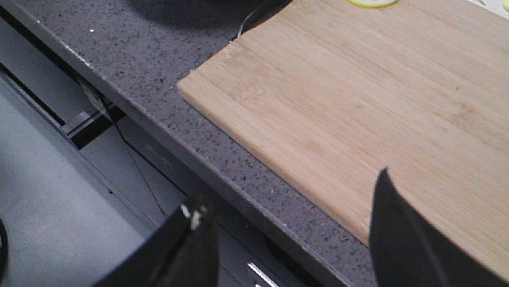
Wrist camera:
What forward advance puts the fingertips level with the wooden cutting board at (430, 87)? -> 24.7 centimetres
how much left or right till im lined up with the wooden cutting board -> right: 11.0 centimetres
